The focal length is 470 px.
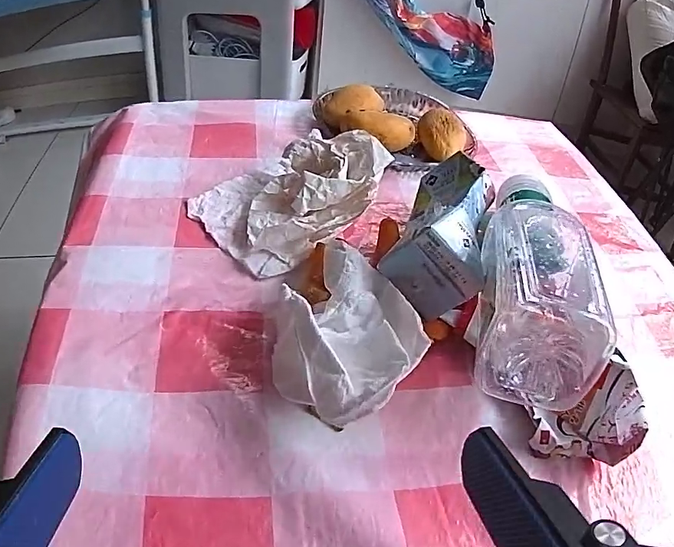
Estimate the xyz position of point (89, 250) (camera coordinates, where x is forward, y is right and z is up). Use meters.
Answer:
(0.275, -0.158, 0.016)

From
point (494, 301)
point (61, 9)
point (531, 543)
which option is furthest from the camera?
point (61, 9)

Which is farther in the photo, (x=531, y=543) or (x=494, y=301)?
(x=494, y=301)

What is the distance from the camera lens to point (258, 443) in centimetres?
20.7

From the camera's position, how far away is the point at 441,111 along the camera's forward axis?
414 millimetres

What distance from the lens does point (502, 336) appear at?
18.9 centimetres

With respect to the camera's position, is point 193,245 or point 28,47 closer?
point 193,245

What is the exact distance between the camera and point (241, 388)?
8.93 inches

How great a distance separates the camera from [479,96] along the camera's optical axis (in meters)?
1.242

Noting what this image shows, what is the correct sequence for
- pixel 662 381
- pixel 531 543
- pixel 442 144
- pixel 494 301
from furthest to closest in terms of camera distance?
pixel 442 144 → pixel 662 381 → pixel 494 301 → pixel 531 543

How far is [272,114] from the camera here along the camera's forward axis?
0.431 meters

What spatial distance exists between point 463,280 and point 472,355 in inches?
2.01

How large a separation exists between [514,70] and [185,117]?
117.8 cm

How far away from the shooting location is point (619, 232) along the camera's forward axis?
14.99 inches

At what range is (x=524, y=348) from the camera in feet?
0.622

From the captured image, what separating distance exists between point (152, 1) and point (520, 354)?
3.952 ft

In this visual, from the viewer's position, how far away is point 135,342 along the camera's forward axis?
23.5cm

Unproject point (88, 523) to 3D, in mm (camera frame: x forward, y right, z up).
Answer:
(161, -104, -108)

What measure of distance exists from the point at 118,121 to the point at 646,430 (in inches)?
18.20

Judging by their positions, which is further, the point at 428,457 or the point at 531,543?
the point at 428,457

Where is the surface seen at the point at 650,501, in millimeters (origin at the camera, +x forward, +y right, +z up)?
(201, 184, -122)

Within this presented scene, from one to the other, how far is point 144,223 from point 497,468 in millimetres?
277

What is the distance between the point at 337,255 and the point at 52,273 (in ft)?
0.586
